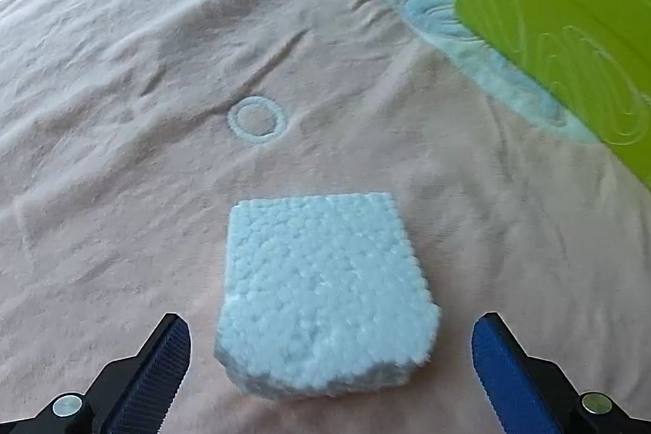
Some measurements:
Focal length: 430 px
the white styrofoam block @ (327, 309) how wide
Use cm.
6 cm.

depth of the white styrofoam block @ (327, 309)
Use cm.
12 cm.

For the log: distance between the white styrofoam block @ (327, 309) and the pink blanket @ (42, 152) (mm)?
151 mm.

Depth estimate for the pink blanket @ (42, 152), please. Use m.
0.17 m.

